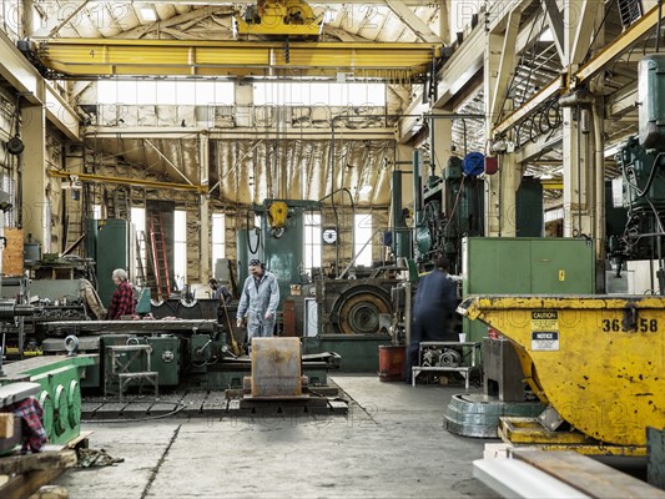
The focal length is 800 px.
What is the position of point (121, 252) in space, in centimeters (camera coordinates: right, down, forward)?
(-415, 6, 1562)

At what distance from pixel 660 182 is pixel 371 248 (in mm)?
17537

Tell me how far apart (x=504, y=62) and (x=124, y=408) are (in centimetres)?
684

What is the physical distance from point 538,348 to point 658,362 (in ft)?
2.23

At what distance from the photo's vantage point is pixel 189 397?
26.4 feet

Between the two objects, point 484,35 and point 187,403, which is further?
point 484,35

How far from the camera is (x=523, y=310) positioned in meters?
4.63

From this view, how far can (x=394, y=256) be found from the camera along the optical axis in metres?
13.7

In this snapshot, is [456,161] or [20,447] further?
[456,161]

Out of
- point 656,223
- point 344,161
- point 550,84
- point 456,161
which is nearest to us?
point 656,223

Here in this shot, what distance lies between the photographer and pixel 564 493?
9.46 feet

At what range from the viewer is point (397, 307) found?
1105cm

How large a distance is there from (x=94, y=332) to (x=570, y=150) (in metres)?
5.30

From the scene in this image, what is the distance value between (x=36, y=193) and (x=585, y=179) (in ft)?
35.1

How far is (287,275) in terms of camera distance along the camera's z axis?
13669 millimetres

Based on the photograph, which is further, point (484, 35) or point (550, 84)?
point (484, 35)

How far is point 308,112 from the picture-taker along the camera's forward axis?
2083cm

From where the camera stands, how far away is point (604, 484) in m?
2.96

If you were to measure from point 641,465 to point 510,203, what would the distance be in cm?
664

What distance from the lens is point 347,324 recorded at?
40.1 feet

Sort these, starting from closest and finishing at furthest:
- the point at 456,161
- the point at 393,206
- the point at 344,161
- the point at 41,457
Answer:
1. the point at 41,457
2. the point at 456,161
3. the point at 393,206
4. the point at 344,161

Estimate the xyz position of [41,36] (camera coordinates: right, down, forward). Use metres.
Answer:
(-4.93, -3.61, 13.46)

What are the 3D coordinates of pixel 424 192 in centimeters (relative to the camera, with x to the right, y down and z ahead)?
(147, -90, 1267)
